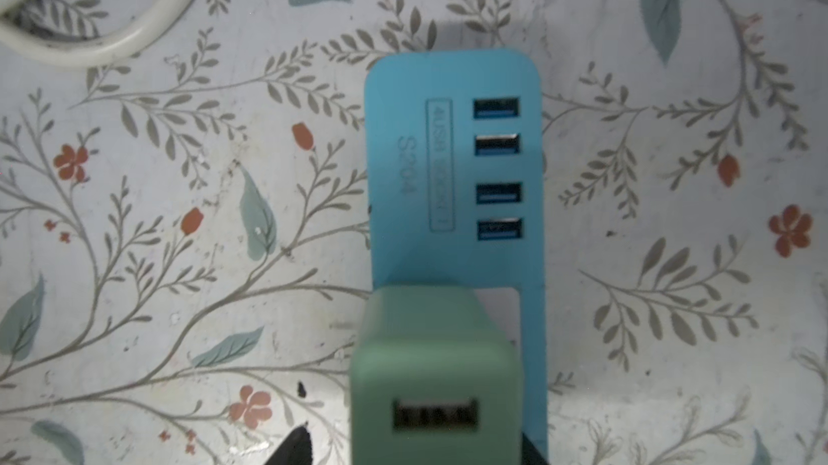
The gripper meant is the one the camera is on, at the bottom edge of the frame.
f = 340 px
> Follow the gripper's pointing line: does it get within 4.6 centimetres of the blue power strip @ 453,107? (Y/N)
N
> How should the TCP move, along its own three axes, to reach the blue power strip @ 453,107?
1.1 centimetres right / 8.0 centimetres up / 4.0 centimetres forward
